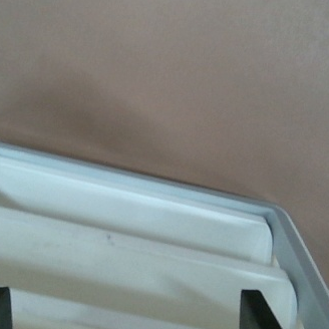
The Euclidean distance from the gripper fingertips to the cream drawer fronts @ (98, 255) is 3.5 in.
